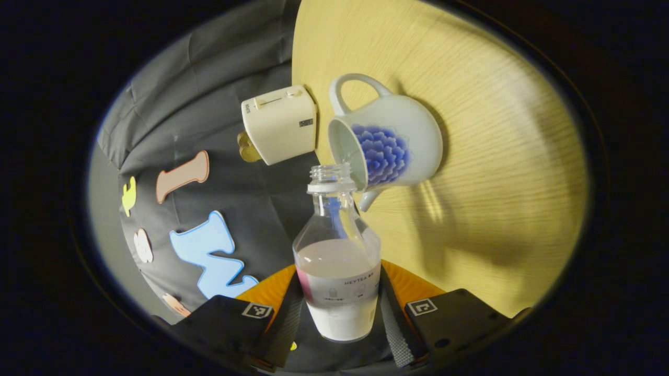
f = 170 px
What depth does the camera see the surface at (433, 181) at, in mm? 138 millimetres
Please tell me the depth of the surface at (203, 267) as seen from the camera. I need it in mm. 418 millimetres
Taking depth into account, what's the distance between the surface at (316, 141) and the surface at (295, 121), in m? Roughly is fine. 0.16 metres
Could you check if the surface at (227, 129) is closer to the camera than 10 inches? no
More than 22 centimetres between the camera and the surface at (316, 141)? yes
